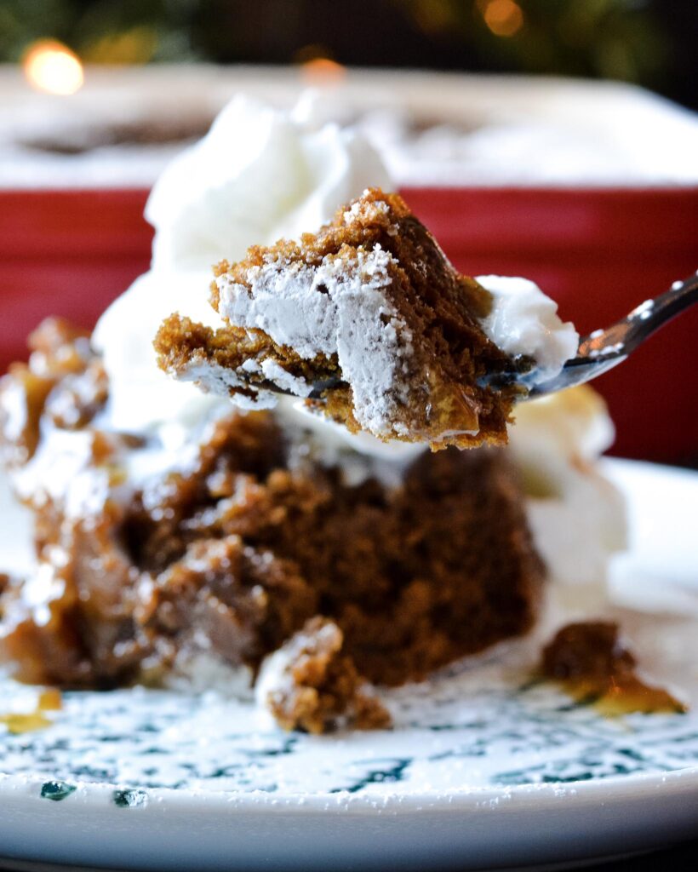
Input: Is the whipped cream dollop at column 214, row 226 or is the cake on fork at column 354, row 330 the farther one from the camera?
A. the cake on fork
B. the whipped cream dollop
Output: B
